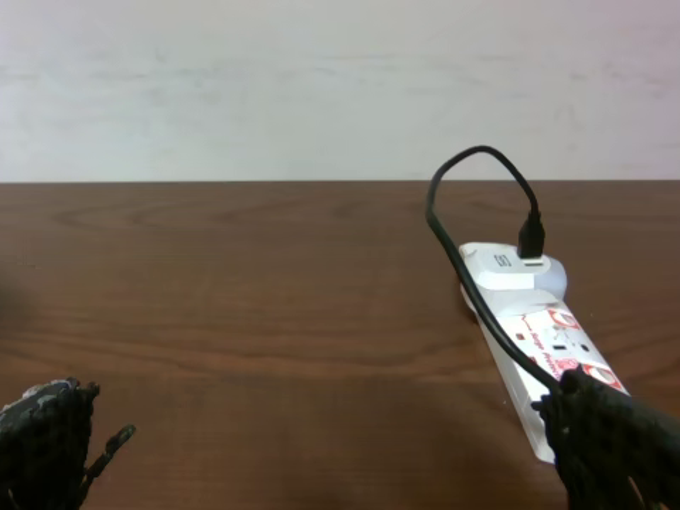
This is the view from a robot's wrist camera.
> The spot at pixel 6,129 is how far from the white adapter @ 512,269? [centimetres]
63.4 centimetres
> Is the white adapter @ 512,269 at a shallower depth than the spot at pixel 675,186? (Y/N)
Y
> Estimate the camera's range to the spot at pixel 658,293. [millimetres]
421 millimetres
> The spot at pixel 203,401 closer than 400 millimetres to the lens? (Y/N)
Y
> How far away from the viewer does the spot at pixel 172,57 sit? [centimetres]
53.5 centimetres
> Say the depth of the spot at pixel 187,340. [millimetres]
357 millimetres
